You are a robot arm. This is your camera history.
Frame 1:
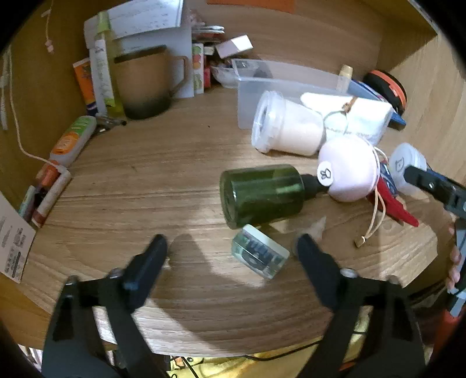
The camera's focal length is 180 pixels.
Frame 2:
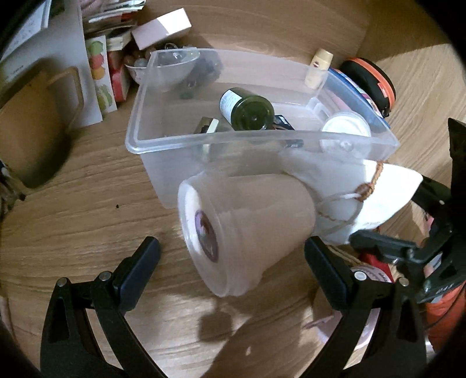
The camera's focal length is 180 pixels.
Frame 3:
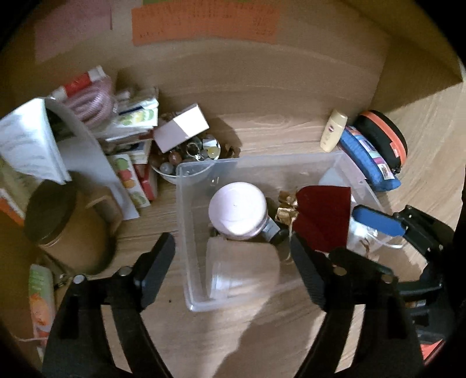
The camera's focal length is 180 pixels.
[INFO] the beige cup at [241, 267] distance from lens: 6 in
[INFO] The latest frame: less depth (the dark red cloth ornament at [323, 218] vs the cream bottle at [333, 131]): the dark red cloth ornament
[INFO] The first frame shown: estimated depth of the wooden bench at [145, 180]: 6 in
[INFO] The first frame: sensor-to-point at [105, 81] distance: 8 in
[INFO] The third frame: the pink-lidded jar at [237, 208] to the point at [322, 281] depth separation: 5 in
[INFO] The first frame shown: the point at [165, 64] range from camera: 8 in
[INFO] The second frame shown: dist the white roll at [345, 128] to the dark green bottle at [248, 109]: 4 in
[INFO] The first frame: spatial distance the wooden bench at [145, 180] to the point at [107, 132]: 6 in
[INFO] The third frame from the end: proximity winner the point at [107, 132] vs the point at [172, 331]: the point at [172, 331]
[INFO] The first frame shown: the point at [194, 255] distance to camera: 5 in
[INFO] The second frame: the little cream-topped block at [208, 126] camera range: 6 in
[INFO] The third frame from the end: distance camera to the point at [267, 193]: 4 in
